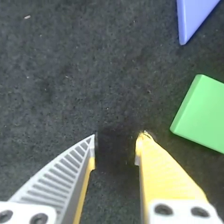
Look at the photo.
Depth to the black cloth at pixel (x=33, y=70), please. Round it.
13 cm
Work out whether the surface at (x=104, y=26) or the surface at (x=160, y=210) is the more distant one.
the surface at (x=104, y=26)
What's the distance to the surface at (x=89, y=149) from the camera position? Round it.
12 cm
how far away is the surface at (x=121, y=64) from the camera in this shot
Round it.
13 cm
